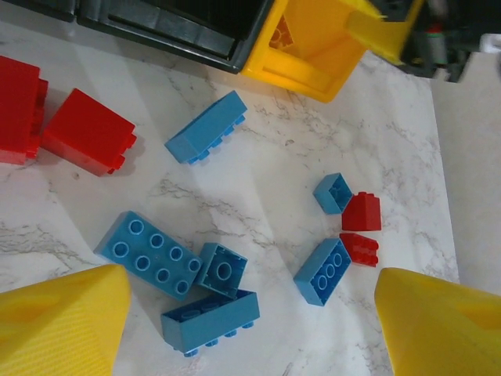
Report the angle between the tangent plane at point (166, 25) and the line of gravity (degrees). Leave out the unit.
42

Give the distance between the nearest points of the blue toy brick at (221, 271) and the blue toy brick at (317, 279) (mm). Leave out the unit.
75

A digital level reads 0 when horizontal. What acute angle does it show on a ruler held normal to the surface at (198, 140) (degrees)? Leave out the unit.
89

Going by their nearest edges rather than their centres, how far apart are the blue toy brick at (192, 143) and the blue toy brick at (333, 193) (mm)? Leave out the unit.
123

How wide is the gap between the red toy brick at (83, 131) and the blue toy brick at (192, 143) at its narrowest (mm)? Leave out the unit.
31

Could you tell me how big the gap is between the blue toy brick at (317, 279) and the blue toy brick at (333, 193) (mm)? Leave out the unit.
28

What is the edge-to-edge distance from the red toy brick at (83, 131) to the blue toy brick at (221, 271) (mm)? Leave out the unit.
84

